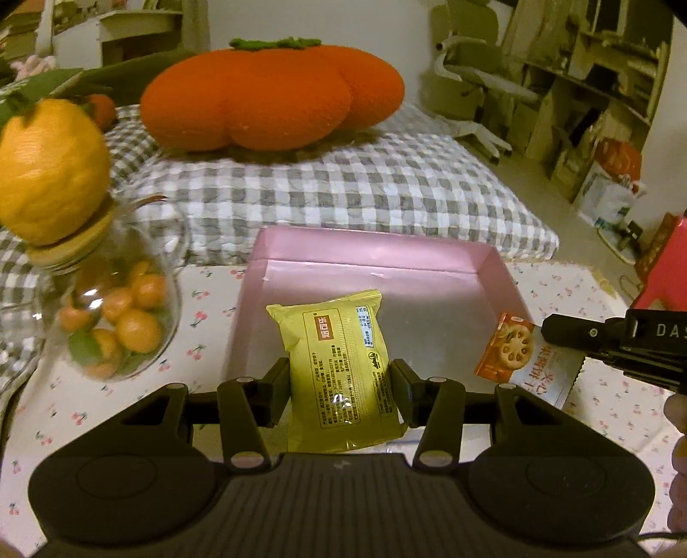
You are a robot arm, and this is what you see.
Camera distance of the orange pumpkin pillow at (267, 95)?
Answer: around 0.264 metres
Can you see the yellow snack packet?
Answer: yes
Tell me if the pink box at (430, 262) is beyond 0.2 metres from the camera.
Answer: yes
